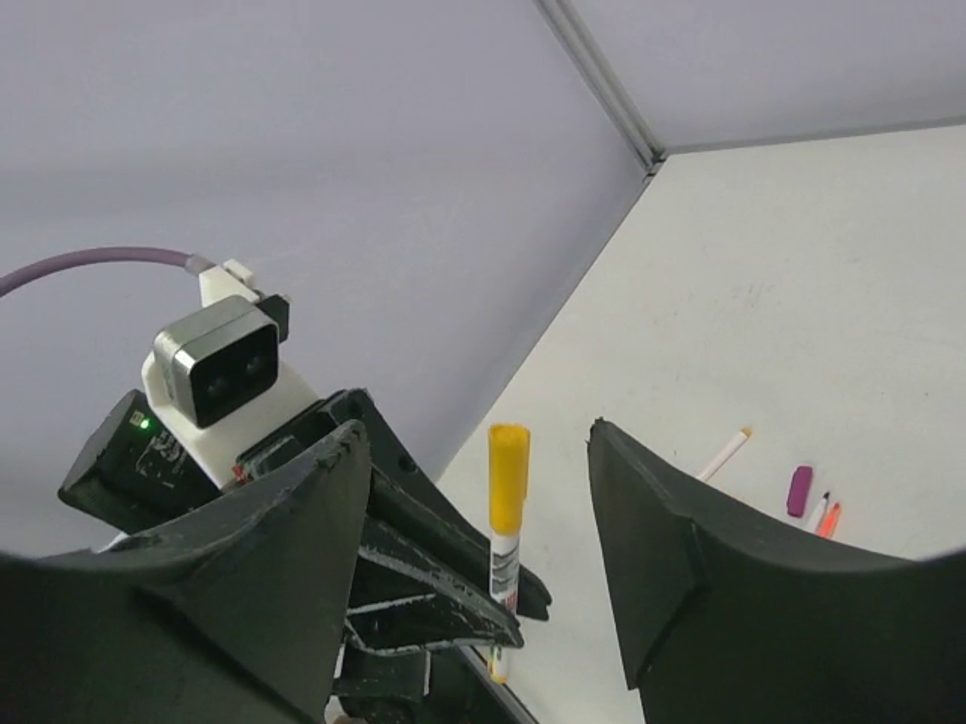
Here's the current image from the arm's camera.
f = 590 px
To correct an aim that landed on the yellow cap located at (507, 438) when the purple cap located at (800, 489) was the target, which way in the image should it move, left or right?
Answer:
Right
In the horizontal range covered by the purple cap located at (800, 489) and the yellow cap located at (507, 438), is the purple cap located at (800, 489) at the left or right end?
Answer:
Right
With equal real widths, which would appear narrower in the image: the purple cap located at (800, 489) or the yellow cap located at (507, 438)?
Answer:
The purple cap
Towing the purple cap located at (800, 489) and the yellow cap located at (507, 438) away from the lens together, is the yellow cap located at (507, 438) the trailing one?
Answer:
Yes
